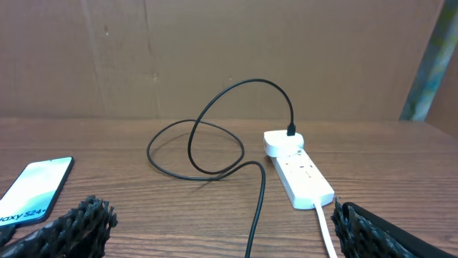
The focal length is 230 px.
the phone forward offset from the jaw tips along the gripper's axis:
19.3 centimetres
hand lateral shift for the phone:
left: 29.4 centimetres
